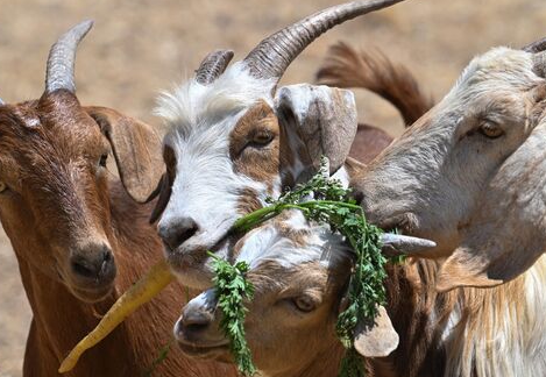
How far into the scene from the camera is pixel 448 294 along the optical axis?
11217 millimetres

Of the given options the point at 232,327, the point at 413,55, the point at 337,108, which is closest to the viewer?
the point at 232,327

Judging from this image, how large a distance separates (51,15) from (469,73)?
19.5 meters

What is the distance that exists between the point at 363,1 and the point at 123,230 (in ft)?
5.65

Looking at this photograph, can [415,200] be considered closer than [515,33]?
Yes

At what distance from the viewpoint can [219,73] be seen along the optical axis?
1180cm

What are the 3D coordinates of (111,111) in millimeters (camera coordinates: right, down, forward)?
(-764, -365, 12487)

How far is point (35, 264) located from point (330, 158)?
1.77 meters

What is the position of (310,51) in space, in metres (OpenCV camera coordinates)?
(0.38, -1.41, 27.18)

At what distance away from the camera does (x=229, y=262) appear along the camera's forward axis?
9789 mm

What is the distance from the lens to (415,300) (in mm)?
11148

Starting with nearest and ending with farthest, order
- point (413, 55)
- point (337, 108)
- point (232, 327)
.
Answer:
1. point (232, 327)
2. point (337, 108)
3. point (413, 55)

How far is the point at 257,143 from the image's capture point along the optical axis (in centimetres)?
1074

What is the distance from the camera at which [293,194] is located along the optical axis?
998 centimetres

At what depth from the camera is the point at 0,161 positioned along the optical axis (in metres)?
11.6

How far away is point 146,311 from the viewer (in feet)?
41.2

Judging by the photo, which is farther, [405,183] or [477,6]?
[477,6]

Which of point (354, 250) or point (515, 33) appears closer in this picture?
point (354, 250)

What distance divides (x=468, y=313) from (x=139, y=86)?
1505cm

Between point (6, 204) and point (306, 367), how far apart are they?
2.35 m

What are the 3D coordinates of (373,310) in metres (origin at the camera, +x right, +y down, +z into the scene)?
(0.35, 0.42, 9.21)

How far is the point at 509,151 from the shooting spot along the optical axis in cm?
954

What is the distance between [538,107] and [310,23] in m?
2.42
